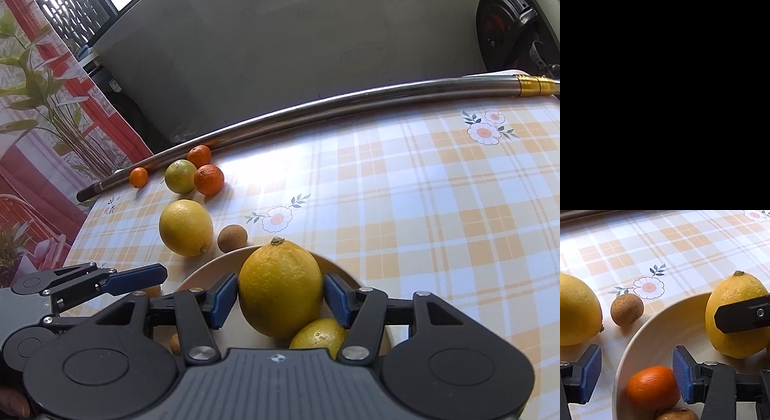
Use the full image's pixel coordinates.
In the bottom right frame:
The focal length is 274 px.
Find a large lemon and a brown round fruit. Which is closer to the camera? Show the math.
Large lemon: at (561, 309), depth ≈ 18.6 cm
Brown round fruit: at (627, 309), depth ≈ 22.2 cm
Comparison: 18.6 < 22.2
Closer to the camera: large lemon
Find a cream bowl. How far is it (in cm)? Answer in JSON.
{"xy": [637, 350], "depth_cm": 19.0}
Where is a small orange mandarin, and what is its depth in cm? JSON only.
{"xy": [652, 387], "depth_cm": 15.1}
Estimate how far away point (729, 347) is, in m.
0.189
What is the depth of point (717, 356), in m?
0.211
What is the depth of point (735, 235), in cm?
34.4
